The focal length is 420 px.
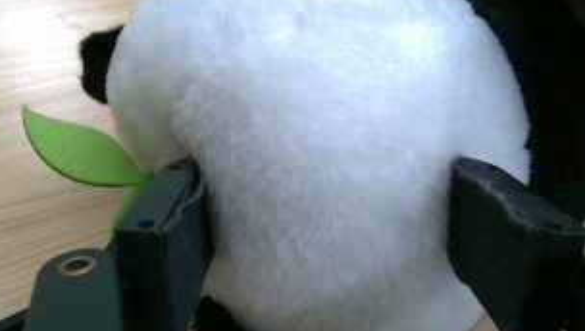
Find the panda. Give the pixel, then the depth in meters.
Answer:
(330, 143), 0.093 meters

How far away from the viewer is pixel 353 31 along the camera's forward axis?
0.103 metres

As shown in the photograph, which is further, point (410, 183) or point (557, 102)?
point (557, 102)

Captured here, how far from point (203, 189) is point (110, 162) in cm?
10.7

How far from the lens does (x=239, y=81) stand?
8.8 cm

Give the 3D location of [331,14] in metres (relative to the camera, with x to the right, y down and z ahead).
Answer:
(0.009, -0.034, 0.095)

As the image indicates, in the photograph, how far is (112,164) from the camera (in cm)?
17.7

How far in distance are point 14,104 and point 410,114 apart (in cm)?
17.7

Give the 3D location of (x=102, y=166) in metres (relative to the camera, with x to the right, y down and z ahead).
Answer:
(-0.080, 0.000, 0.175)

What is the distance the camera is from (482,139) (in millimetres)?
102

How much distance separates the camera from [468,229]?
83 mm

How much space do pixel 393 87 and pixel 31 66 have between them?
186 mm

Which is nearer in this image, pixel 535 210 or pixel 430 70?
pixel 535 210

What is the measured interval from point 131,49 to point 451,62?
0.080m

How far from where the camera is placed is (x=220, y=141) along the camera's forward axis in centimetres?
8.8

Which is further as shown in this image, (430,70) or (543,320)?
(430,70)

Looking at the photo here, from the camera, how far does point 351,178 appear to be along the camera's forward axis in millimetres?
91

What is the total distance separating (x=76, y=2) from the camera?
0.813ft
